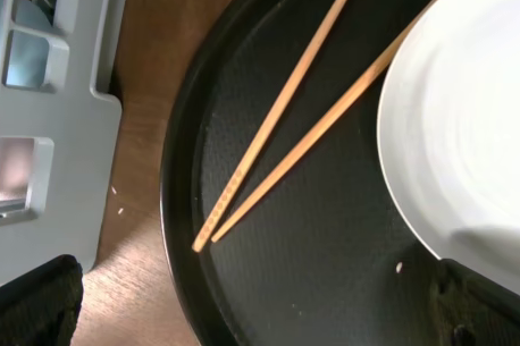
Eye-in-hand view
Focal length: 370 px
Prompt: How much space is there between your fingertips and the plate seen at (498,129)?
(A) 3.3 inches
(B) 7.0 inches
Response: B

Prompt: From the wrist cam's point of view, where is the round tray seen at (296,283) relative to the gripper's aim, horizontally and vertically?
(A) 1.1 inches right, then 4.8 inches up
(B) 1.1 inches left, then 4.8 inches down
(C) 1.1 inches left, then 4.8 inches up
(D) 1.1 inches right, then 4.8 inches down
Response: D

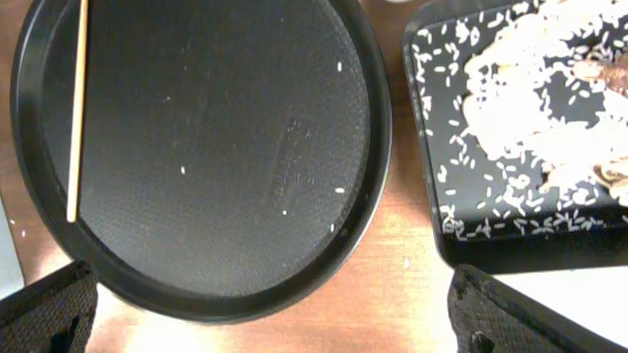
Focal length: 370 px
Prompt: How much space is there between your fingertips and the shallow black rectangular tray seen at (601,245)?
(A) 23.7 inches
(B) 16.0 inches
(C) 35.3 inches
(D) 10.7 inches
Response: D

